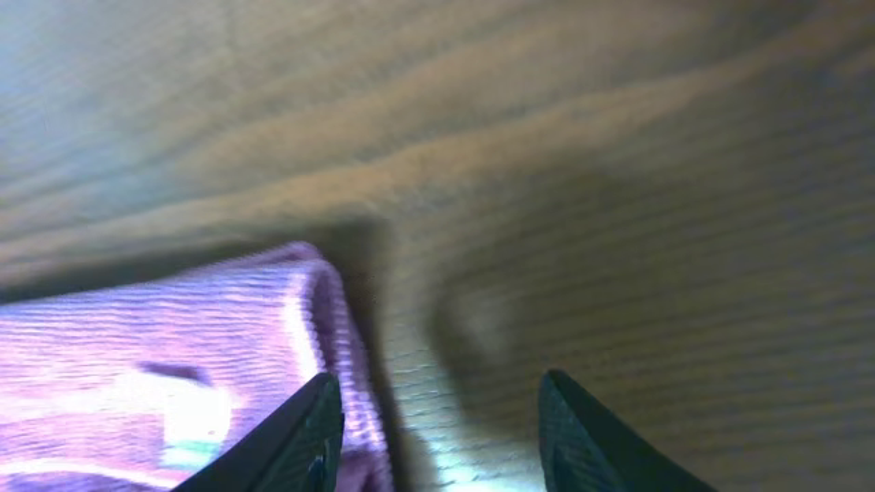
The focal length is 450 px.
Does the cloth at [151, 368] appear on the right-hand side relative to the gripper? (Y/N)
N

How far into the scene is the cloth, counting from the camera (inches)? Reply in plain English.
It's roughly 5 inches from the lens.

